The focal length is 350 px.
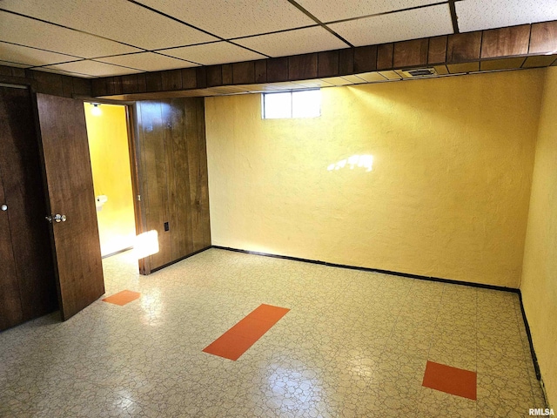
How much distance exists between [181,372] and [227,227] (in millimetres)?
3030

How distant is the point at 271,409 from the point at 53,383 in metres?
1.54

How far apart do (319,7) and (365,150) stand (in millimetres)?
2625

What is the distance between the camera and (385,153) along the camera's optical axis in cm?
417

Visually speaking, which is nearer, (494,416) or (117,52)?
(494,416)

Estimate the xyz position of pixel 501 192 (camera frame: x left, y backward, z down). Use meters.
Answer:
(-2.32, -3.69, -0.17)

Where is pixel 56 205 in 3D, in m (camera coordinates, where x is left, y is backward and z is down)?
(2.01, -3.20, -0.04)

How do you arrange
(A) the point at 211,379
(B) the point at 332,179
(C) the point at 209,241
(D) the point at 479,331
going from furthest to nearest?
(C) the point at 209,241
(B) the point at 332,179
(D) the point at 479,331
(A) the point at 211,379

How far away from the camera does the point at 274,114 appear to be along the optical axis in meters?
4.82

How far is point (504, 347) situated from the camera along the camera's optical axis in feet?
9.14

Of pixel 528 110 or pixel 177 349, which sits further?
pixel 528 110

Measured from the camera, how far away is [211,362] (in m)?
2.67

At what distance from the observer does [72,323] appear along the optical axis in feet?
10.8

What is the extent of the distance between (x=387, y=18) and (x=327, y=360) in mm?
2335

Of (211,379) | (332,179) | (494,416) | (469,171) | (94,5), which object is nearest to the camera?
(94,5)

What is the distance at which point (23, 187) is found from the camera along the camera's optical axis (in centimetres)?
323

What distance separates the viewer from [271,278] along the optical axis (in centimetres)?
435

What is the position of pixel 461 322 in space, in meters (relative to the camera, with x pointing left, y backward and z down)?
(-1.65, -3.19, 1.02)

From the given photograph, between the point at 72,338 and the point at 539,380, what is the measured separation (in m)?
3.58

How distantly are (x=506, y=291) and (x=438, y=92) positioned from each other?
7.40 feet

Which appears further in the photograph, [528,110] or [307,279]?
[307,279]

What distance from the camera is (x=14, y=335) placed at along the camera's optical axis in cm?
309

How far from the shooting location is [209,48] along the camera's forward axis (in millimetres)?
2562
